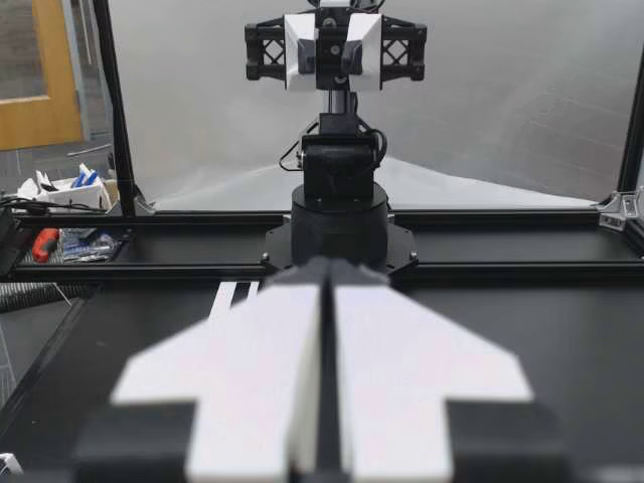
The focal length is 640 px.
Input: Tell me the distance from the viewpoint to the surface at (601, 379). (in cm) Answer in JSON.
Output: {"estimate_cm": 59.7}
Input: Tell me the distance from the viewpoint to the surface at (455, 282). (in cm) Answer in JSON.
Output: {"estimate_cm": 76.0}
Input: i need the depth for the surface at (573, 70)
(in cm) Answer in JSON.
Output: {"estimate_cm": 94.3}
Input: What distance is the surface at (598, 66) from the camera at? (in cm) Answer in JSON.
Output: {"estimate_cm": 93.3}
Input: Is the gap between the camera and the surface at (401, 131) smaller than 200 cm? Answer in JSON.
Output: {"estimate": true}
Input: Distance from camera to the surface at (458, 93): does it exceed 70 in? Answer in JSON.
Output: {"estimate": false}
